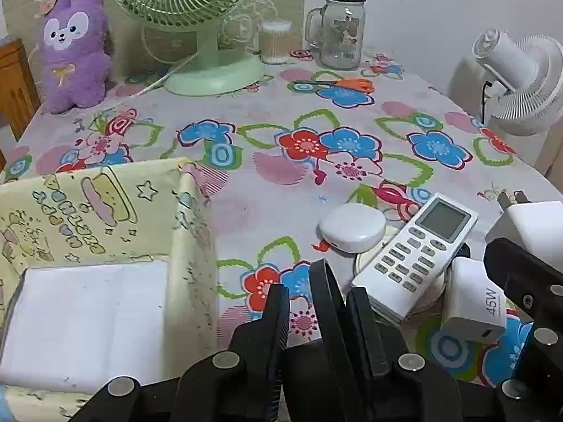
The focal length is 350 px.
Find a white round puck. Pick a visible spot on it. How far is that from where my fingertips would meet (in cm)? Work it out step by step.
Where the fingertips would meet: pixel (313, 296), depth ≈ 13.1 cm
White round puck: pixel (350, 227), depth ≈ 26.7 cm
Forward = object depth - fingertip depth = 26.7 - 13.1 = 13.6 cm
Right of the fingertips ≈ 2.9 cm
Down from the fingertips ≈ -1.8 cm
Straight-line distance = √(forward² + right² + down²) = √(13.6² + 2.9² + (-1.8)²) = 14.0 cm
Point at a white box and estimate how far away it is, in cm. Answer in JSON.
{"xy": [86, 319], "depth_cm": 20.6}
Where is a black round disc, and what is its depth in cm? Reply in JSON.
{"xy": [338, 375], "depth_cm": 7.3}
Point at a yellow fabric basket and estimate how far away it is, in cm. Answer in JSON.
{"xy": [193, 218], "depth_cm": 17.7}
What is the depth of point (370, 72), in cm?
58.2
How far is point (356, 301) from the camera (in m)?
0.10
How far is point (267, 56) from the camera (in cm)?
58.8
